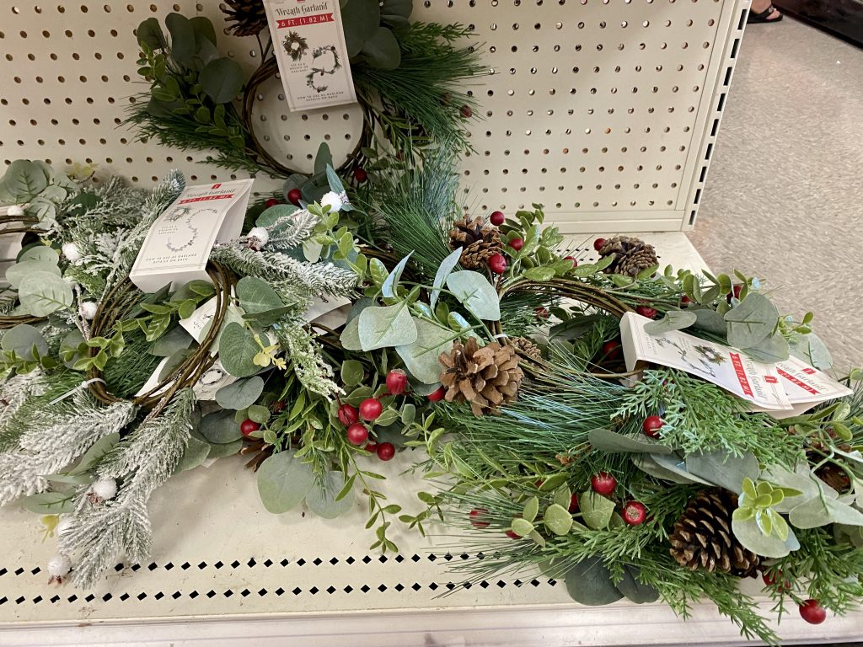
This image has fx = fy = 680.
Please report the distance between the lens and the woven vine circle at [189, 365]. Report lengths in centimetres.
57.6 centimetres.
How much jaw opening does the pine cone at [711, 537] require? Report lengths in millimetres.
62 millimetres.
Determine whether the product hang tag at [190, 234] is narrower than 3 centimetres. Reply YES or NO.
NO.
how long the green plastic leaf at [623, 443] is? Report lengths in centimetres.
5.9 centimetres.
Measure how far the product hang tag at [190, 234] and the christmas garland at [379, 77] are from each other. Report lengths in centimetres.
27.0 centimetres.
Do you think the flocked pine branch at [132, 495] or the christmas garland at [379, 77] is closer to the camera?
The flocked pine branch.
